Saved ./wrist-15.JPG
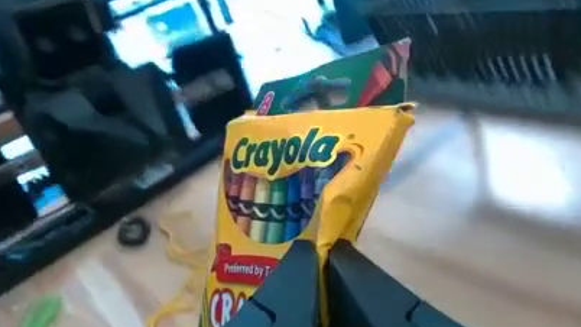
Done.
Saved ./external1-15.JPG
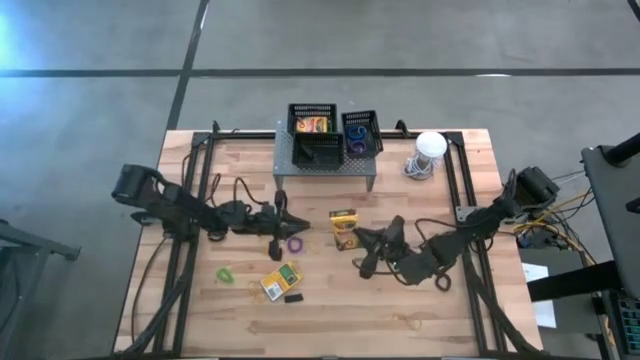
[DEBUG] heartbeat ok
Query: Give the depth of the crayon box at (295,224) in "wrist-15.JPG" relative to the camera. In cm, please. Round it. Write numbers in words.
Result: twelve centimetres
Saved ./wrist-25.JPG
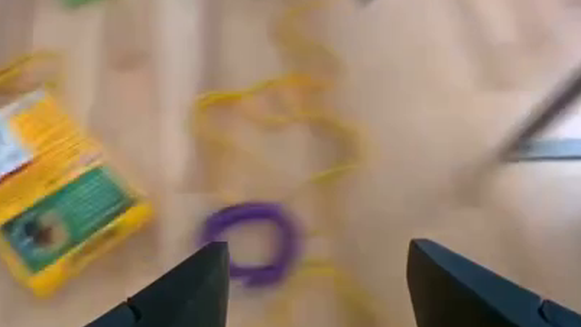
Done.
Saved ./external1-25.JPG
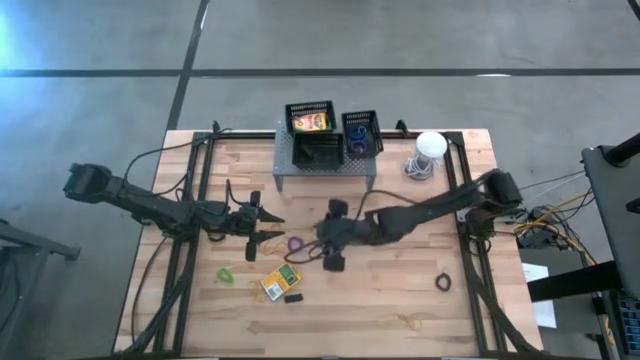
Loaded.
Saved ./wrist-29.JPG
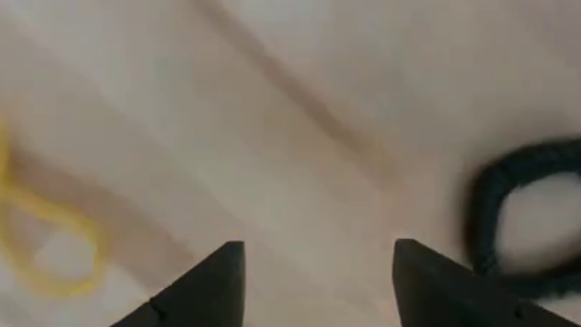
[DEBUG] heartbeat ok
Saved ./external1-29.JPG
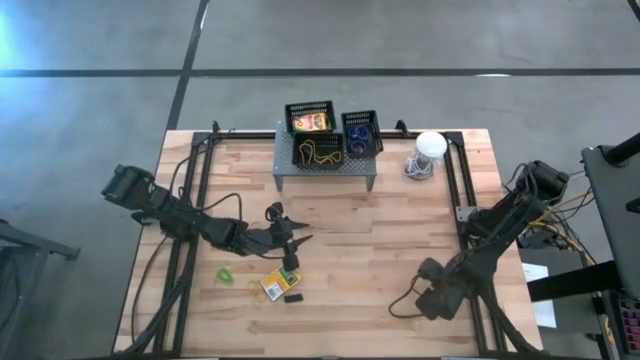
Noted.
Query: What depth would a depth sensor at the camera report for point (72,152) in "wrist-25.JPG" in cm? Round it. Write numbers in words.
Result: twenty-six centimetres
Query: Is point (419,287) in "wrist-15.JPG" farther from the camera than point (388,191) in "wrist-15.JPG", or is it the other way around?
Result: point (388,191) in "wrist-15.JPG"
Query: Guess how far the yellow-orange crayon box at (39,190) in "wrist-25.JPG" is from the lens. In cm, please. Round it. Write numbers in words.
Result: twenty-four centimetres
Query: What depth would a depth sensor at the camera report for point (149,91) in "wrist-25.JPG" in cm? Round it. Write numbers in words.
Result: thirty centimetres
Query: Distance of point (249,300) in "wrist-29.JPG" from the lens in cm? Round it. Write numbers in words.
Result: seventeen centimetres
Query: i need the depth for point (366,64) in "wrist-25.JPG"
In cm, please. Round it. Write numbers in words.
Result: thirty-four centimetres
